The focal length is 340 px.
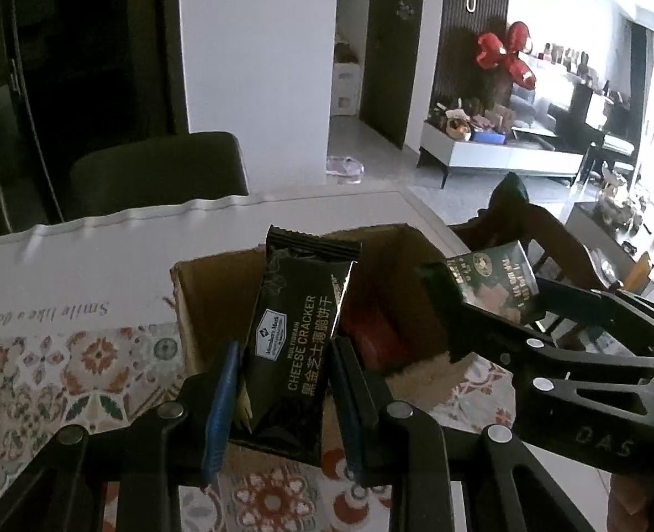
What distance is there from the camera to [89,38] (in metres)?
0.890

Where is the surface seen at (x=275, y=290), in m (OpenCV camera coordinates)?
(-0.019, 0.009, 0.126)

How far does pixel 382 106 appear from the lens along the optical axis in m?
2.941

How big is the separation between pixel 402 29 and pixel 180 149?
267.7cm

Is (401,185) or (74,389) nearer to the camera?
(74,389)

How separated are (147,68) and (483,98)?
2385 millimetres

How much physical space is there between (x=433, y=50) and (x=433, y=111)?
0.482m

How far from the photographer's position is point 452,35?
1924mm

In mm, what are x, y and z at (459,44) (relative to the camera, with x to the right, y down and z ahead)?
(1030, -1597, 1978)

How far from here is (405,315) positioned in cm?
37.3

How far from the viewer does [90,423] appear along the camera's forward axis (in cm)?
27.0

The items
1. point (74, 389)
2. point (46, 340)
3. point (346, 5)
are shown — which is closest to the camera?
point (74, 389)

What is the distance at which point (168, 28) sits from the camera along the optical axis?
88.4 cm

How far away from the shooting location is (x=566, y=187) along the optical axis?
2.892 meters

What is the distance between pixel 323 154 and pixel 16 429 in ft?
4.826

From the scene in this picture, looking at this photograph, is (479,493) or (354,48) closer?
(479,493)

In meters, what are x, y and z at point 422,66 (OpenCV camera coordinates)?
(0.778, -1.501, 2.208)

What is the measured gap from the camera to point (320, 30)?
1088 mm

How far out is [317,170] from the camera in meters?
1.528

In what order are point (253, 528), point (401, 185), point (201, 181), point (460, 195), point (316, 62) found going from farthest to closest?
point (460, 195)
point (316, 62)
point (401, 185)
point (201, 181)
point (253, 528)

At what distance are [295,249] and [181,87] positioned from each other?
1.245m

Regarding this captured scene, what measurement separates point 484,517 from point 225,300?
27.8cm

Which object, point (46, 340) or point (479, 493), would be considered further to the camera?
point (46, 340)
